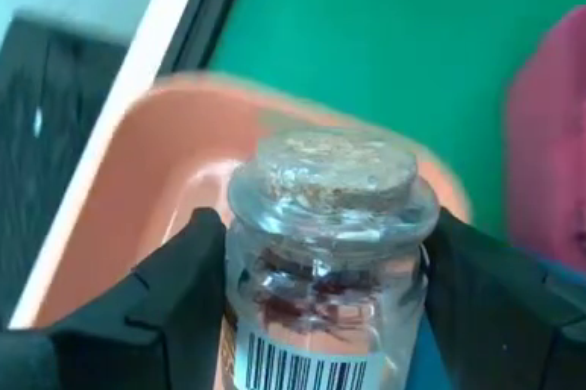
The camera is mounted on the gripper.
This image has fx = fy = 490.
**Question:** What forward advance puts the fingertips level with the orange tray at pixel (164, 175)? Round it.
**Answer:** 6 inches

**Question:** In this wrist-cam shot, is the orange tray at pixel (164, 175) on the left or the right side of the fingers?
**Answer:** Left

